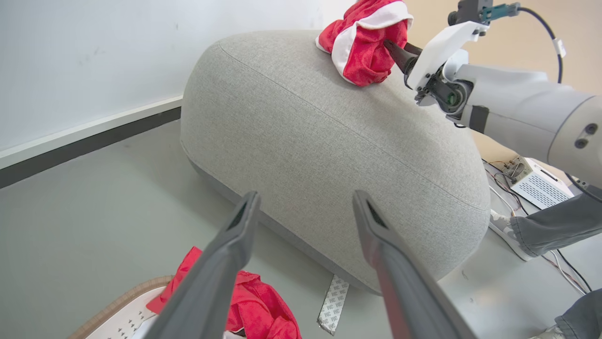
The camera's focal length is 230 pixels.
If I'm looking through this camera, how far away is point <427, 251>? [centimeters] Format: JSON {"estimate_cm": 33.8}
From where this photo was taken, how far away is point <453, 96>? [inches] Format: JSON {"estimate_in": 11.9}
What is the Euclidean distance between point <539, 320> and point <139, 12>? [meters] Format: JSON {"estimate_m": 1.372}
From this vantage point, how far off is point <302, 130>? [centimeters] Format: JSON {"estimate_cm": 33.5}
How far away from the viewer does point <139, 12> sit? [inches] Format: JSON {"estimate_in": 17.2}
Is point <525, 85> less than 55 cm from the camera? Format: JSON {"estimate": true}
